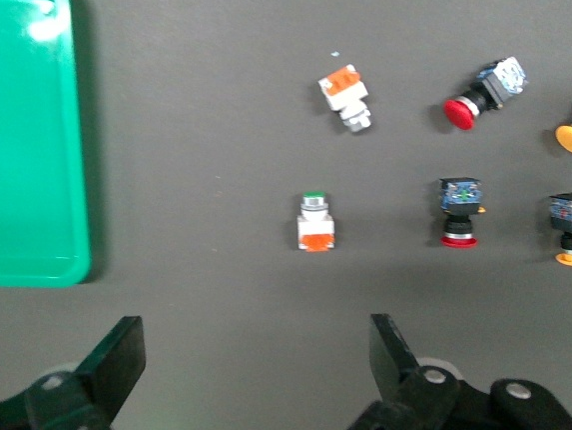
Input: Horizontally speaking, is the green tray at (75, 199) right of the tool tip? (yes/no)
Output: No.
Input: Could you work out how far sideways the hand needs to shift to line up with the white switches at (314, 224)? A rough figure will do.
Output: Right by 4 centimetres.
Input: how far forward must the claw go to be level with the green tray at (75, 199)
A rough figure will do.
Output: 25 centimetres.
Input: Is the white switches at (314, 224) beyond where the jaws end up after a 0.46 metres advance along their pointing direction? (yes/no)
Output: No.
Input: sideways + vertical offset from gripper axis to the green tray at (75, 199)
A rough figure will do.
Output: Left by 21 centimetres and up by 4 centimetres.
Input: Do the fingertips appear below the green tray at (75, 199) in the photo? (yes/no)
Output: Yes.
